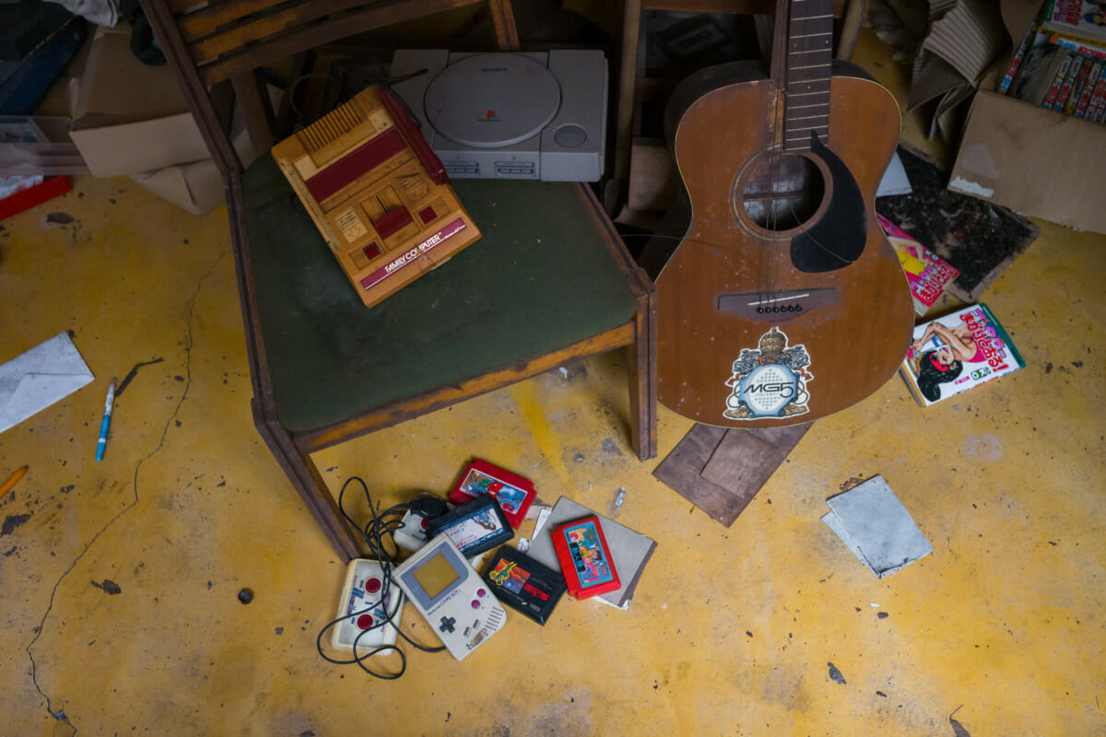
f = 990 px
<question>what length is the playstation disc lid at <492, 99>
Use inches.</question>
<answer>6.3 in</answer>
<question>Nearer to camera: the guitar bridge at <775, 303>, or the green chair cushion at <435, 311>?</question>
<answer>The green chair cushion</answer>
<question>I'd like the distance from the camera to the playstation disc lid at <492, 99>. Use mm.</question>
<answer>1180 mm</answer>
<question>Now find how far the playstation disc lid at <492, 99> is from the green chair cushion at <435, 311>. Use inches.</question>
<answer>11.0 in</answer>
